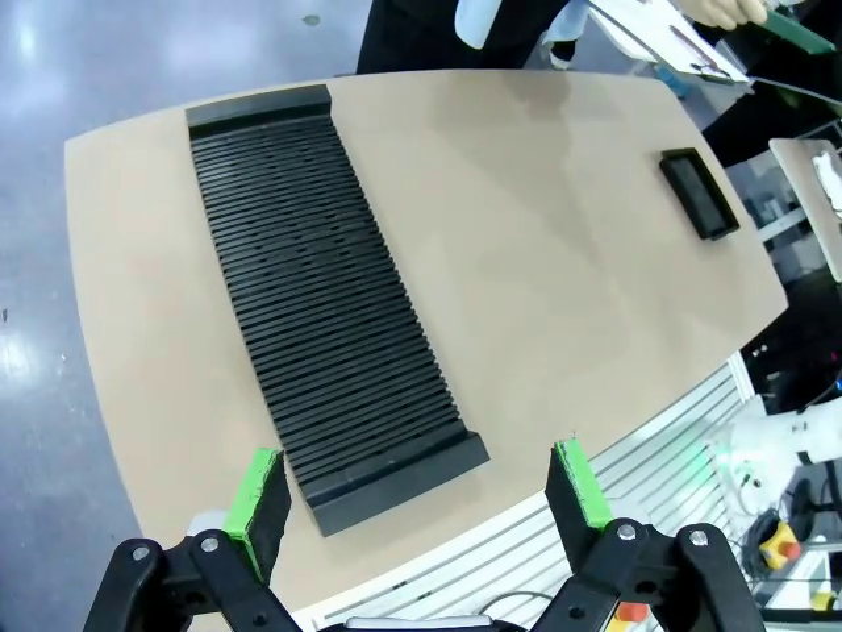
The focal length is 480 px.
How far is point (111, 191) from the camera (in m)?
0.452
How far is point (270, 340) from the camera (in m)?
0.447
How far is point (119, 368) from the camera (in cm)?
40.5
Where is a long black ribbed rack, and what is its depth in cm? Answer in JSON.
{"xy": [372, 433], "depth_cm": 45.0}
